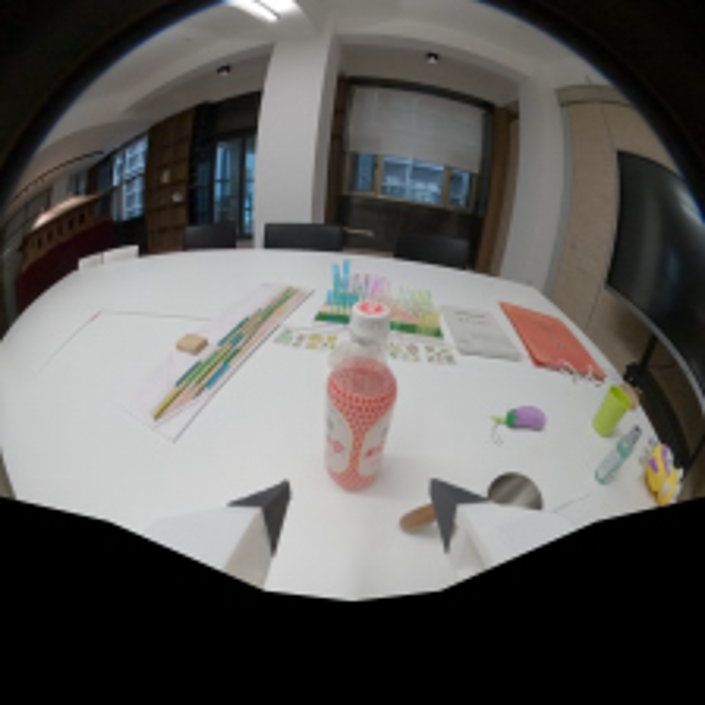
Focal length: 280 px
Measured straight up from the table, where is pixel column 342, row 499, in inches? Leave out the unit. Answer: 0.0
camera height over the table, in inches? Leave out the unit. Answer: 12.1
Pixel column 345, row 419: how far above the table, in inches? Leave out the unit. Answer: 5.0
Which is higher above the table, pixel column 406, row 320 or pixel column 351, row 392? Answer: pixel column 351, row 392
